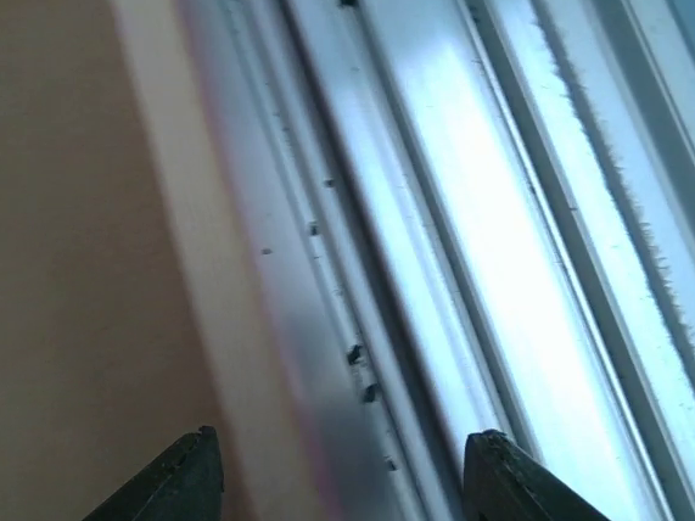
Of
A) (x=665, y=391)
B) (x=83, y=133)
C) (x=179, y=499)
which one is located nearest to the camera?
(x=179, y=499)

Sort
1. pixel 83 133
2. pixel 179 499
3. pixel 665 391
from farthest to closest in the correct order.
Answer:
pixel 83 133
pixel 665 391
pixel 179 499

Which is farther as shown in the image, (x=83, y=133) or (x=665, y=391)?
(x=83, y=133)

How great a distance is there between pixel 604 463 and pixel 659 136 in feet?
0.261

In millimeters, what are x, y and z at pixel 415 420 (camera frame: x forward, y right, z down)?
(133, 17, 40)

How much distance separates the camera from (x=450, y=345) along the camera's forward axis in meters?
0.132

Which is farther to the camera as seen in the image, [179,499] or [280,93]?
[280,93]

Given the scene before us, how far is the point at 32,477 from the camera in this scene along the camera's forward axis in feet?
0.454

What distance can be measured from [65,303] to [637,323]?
0.485ft

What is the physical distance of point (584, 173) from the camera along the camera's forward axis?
13.1 centimetres

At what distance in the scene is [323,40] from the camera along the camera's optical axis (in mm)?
140

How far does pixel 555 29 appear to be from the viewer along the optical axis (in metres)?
0.135

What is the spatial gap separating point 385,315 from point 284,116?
60 mm

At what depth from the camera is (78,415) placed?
139 millimetres

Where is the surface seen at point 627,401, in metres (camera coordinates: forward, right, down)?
(0.126, 0.066, 0.033)

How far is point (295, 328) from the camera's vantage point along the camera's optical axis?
5.44 inches

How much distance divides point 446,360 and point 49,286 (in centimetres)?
10.9

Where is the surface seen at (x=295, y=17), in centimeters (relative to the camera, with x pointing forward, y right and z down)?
(14.3, -1.4, -6.6)

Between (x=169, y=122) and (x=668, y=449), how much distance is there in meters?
0.150

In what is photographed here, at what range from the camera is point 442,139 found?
13.6 centimetres

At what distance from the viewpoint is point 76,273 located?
0.143 metres

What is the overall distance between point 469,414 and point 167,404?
7.8cm

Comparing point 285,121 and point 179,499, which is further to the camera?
point 285,121
